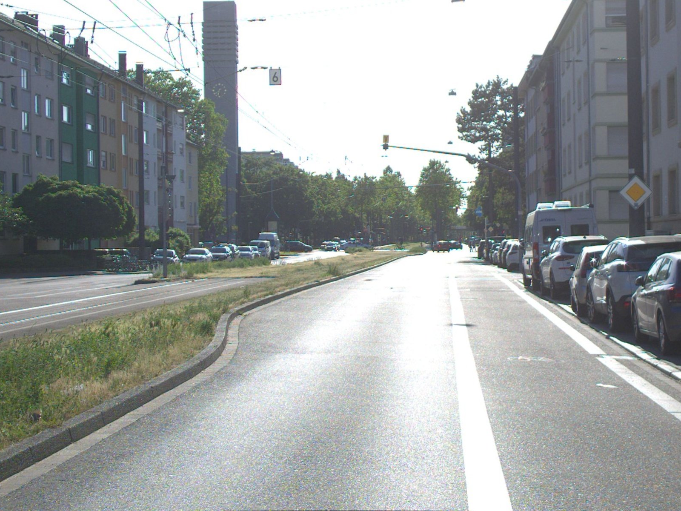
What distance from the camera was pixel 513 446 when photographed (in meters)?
11.2

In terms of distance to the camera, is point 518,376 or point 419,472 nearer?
point 419,472

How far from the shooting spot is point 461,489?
360 inches

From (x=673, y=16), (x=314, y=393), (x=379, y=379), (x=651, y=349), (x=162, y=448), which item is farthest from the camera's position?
(x=673, y=16)

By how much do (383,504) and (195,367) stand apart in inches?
296

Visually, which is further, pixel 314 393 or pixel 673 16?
pixel 673 16

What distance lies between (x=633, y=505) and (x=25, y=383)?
628 centimetres

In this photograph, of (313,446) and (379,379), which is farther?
(379,379)

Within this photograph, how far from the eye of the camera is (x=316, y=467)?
9.96m

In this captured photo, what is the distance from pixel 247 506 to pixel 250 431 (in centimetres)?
326

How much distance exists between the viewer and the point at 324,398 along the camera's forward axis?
14.3 metres

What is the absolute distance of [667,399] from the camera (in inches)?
596

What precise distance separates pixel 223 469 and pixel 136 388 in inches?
155

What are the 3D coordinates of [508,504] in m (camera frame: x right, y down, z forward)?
(1.01, 1.49, 8.77)

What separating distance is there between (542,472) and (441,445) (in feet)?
4.84

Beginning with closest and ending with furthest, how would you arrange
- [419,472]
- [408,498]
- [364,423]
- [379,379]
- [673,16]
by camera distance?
[408,498] → [419,472] → [364,423] → [379,379] → [673,16]

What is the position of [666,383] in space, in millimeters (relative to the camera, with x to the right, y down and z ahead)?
(3797, 1477, 17028)

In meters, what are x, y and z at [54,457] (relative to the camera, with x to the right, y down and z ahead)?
(-1.93, 1.36, 9.86)

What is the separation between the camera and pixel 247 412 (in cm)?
1287

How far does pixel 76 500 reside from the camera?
333 inches

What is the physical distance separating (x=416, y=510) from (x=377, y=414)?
4521 millimetres

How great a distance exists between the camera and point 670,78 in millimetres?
50549

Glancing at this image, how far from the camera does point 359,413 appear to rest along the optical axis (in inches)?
518
